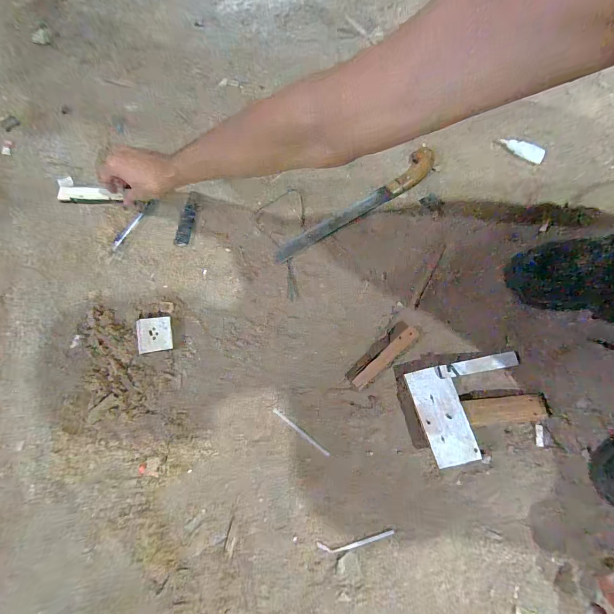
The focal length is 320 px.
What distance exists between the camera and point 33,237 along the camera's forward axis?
53.1cm

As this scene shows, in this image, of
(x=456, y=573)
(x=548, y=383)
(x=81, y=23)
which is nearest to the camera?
(x=456, y=573)

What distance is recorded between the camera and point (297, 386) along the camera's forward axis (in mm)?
467

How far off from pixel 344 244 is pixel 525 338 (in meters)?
0.309

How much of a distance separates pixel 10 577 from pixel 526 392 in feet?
2.369

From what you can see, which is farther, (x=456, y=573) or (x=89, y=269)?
(x=89, y=269)

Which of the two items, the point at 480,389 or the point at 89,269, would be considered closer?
the point at 480,389

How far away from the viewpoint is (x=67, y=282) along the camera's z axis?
0.509 m

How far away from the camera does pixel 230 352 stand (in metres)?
0.477

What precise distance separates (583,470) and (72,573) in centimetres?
67.7

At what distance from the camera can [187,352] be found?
0.478 meters

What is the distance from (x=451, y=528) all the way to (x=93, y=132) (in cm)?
86.0

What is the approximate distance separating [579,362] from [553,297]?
0.101 m

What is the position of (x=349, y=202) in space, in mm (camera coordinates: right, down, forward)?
(71, -175, 535)

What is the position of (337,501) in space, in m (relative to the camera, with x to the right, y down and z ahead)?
(0.041, 0.261, 0.430)

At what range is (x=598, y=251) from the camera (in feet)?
1.531

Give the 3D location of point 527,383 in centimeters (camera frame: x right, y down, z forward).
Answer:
(32.0, 11.1, 46.6)

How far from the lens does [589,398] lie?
1.493 ft

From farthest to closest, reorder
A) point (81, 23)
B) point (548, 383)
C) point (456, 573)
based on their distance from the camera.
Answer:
point (81, 23) → point (548, 383) → point (456, 573)

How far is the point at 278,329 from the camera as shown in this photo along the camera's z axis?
485 millimetres

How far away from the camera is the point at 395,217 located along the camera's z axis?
1.749 feet

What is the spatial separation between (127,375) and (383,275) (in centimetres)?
41.2
